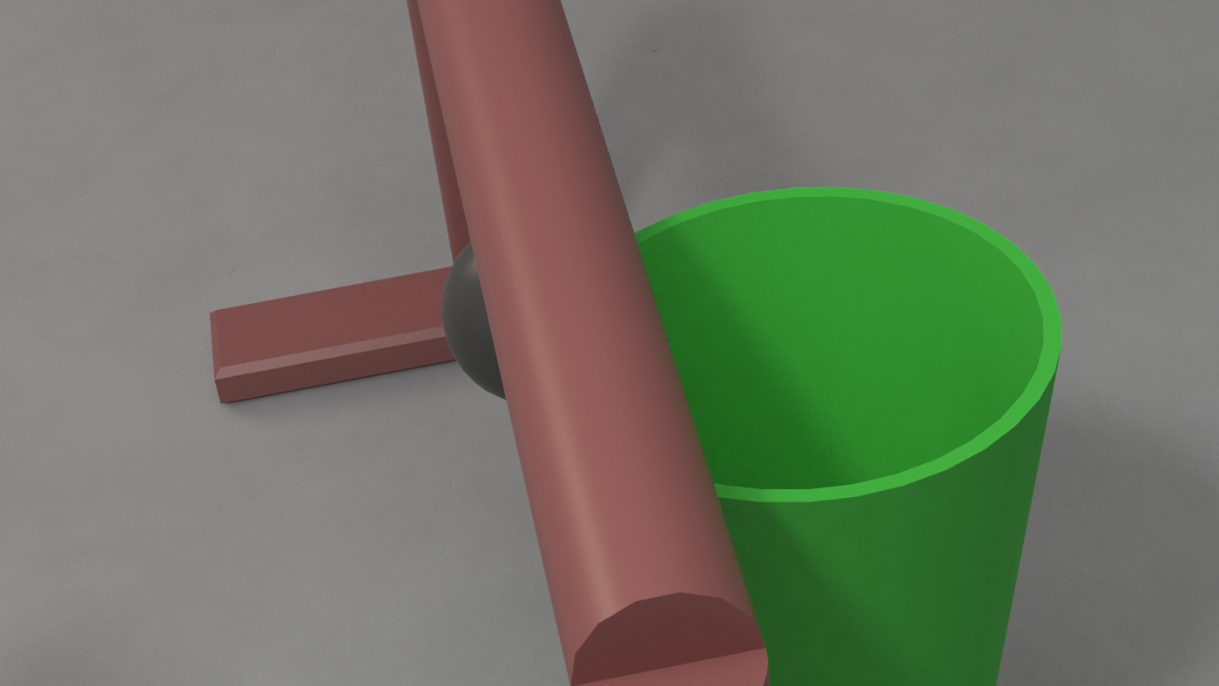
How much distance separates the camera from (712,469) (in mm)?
486

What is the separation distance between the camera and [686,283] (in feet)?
1.53

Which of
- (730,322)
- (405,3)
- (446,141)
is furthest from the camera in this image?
(405,3)

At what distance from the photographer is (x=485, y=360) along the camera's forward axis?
0.52m

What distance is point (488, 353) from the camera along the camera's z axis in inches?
20.25

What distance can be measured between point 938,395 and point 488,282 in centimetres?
10.2

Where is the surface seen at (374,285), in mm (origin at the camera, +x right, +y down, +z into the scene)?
(-63, -16, 684)

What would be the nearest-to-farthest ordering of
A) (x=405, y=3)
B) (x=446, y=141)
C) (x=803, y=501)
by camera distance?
1. (x=803, y=501)
2. (x=446, y=141)
3. (x=405, y=3)

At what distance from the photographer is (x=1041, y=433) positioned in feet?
1.39

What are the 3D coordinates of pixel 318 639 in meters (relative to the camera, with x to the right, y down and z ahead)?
(-0.068, 0.069, 0.595)

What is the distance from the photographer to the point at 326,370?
66.6 centimetres

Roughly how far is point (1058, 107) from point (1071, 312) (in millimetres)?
98

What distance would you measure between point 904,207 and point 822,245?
0.02 metres

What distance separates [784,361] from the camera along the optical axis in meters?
0.48

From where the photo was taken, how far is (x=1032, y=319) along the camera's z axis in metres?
0.44

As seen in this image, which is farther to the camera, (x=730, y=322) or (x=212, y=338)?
(x=212, y=338)

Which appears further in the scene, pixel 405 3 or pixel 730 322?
pixel 405 3

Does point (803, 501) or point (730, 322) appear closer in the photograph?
point (803, 501)

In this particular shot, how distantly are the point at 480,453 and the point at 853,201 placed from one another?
0.20 meters

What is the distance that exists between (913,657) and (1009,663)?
14.0 centimetres

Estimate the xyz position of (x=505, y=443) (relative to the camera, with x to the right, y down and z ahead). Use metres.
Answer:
(-0.026, 0.025, 0.644)

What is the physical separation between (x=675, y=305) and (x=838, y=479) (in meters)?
0.05

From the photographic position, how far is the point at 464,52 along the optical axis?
0.46m
